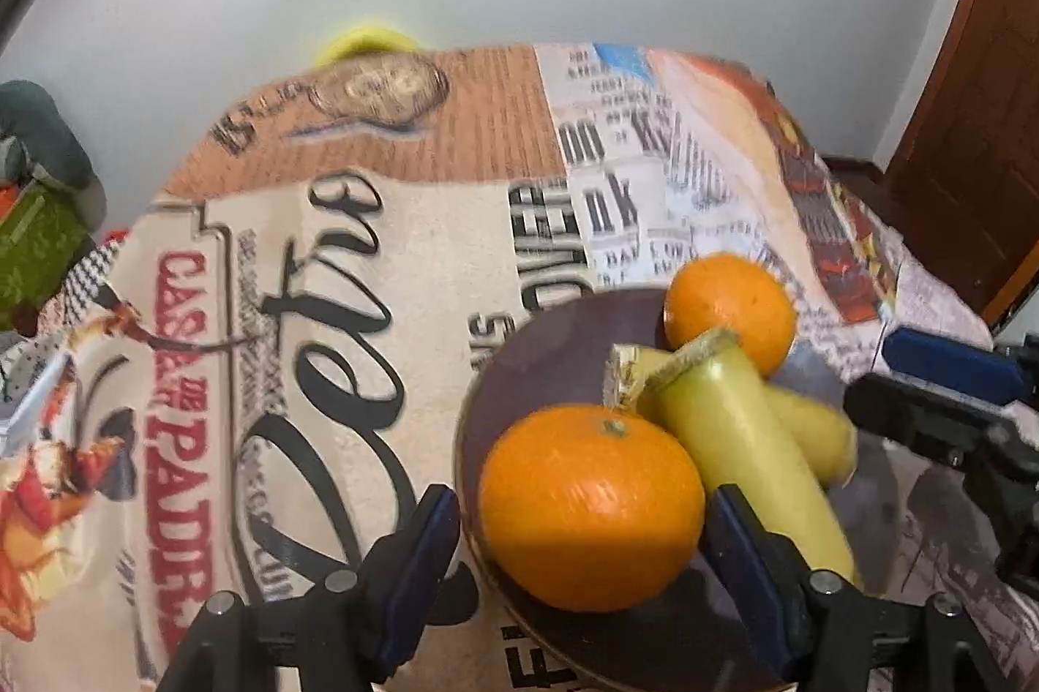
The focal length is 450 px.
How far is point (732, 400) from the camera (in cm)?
13.7
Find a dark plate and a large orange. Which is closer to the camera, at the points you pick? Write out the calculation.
Dark plate: at (676, 648), depth: about 12.8 cm
Large orange: at (590, 499), depth: about 10.6 cm
Comparison: 10.6 < 12.8
Closer: large orange
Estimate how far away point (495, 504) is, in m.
0.113
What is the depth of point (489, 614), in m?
0.141
